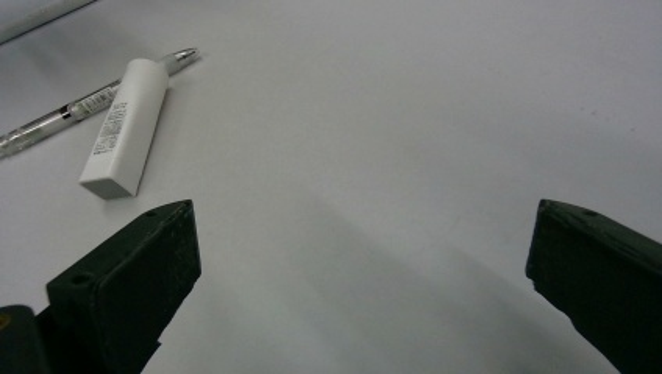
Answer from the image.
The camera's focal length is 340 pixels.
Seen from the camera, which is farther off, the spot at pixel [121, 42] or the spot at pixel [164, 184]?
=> the spot at pixel [121, 42]
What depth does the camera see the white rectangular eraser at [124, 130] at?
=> 17.7cm
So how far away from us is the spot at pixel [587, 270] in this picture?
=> 6.7cm
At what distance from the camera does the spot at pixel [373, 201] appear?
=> 14.7cm
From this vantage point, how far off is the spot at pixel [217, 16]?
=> 26.7cm
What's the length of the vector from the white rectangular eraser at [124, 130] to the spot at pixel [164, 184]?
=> 3.6cm
